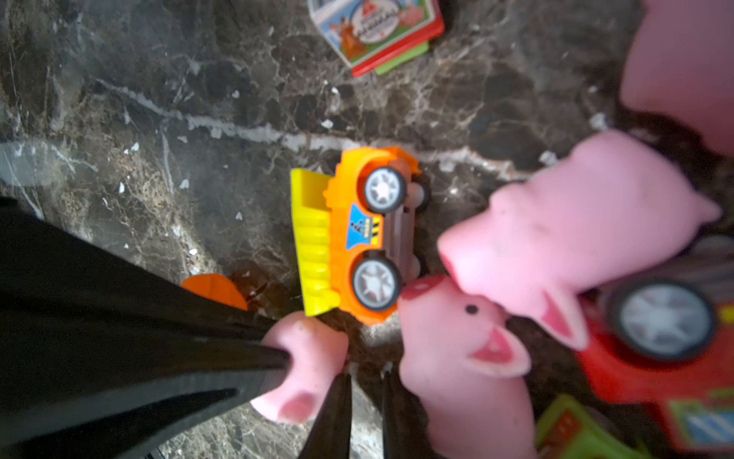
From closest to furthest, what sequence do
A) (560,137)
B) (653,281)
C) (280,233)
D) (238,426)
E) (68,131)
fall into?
(653,281), (560,137), (280,233), (238,426), (68,131)

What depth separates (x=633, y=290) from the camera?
0.145ft

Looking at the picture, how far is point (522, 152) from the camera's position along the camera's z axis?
7.5 centimetres

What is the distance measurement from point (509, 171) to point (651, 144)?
0.031m

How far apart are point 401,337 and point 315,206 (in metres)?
0.054

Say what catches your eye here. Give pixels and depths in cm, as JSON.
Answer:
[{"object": "pig", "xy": [310, 358], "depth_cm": 8.6}]

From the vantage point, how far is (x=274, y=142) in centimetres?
11.4

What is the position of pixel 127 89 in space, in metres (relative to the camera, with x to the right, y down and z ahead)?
(-0.148, -0.086, 0.162)

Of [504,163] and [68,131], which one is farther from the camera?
[68,131]

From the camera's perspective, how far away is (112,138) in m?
0.174

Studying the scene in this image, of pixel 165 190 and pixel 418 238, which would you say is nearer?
pixel 418 238

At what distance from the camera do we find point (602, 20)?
6.6cm

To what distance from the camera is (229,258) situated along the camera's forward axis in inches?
5.20

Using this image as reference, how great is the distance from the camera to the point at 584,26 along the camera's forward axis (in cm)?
6.7

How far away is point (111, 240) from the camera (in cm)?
18.4

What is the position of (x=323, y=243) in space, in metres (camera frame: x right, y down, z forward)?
(-0.012, 0.002, 0.076)

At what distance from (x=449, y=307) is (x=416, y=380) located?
0.060ft

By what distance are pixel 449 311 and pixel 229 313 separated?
6.8 centimetres
